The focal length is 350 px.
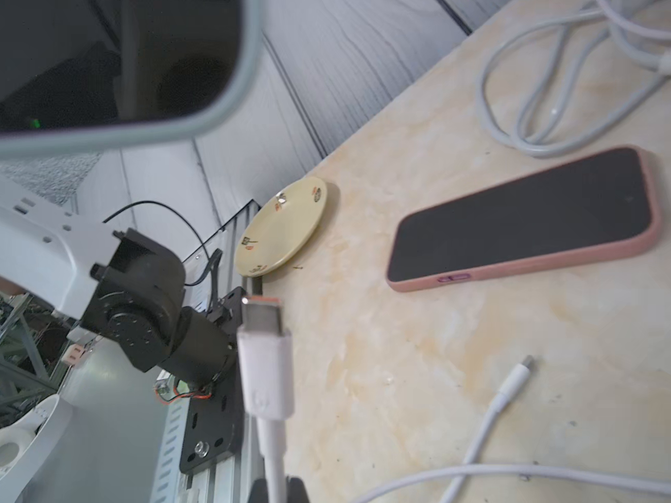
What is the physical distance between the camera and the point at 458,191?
303 millimetres

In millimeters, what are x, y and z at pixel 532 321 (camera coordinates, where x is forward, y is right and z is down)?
(206, 104, 36)

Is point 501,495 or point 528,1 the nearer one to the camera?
point 501,495

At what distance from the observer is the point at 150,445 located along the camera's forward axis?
0.322 meters

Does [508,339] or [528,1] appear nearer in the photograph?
[508,339]

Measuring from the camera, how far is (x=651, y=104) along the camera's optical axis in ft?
0.836

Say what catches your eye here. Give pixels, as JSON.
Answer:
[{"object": "plug", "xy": [264, 355]}, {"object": "white charging cable", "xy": [274, 470]}]

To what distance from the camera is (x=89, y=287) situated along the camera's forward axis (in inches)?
9.23

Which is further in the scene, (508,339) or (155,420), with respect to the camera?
(155,420)

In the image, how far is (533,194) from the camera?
250 mm

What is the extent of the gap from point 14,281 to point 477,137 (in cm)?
39.0

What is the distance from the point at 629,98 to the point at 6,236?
42.2cm

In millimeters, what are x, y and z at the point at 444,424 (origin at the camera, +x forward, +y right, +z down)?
(193, 58, 88)

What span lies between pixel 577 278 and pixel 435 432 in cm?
10.8

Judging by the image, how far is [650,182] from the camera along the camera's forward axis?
8.53 inches

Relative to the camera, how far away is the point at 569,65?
32.1 cm

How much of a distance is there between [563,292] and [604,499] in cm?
9.4

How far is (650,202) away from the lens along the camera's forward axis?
0.682ft
